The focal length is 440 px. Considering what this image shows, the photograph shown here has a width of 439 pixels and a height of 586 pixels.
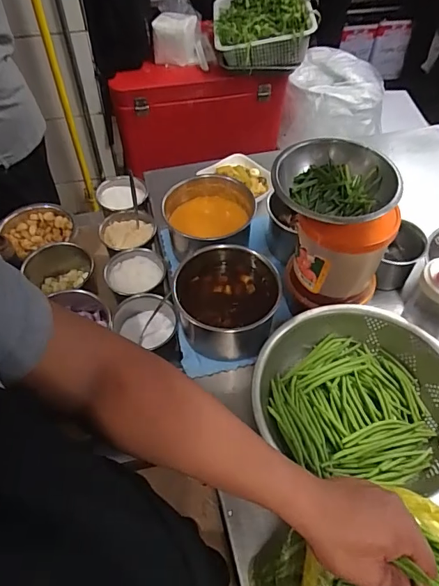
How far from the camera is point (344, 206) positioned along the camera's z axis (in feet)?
2.085

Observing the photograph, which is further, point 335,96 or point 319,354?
point 335,96

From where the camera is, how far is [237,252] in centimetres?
78.0

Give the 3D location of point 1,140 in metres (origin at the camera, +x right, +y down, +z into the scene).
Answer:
(-0.507, -0.354, 1.019)

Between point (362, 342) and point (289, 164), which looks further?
point (362, 342)

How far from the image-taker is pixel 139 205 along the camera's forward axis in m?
0.997

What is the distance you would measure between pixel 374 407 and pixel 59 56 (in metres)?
1.469

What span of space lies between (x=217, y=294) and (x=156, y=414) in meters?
0.363

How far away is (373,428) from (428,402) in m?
0.105

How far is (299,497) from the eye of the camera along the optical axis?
0.419 meters

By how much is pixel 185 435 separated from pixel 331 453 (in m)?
0.304

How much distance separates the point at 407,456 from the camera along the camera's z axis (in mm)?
630

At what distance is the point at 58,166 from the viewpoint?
6.103 feet

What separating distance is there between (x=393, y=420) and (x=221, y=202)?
526 millimetres

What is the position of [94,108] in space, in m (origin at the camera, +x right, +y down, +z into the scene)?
(-0.474, -0.700, 1.668)

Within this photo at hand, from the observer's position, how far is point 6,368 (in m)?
0.311

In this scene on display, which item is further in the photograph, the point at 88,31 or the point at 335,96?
the point at 335,96

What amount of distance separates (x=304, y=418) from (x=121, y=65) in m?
1.460

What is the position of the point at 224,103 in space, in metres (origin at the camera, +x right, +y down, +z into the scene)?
(0.017, -0.715, 1.668)

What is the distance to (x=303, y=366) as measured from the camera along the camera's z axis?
2.333 feet

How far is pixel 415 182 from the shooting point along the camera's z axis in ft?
3.873

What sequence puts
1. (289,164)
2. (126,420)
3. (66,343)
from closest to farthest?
(66,343) < (126,420) < (289,164)

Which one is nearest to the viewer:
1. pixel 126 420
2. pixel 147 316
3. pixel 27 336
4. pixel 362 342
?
pixel 27 336
